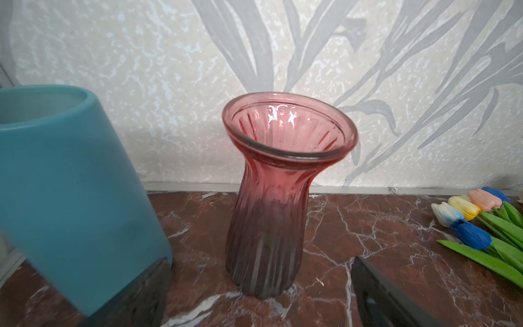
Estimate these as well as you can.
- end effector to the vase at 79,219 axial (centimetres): 3.6
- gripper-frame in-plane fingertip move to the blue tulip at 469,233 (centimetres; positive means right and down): (34.6, 14.6)
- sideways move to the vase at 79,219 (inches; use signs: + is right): -5.0
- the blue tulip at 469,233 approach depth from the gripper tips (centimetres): 15.8
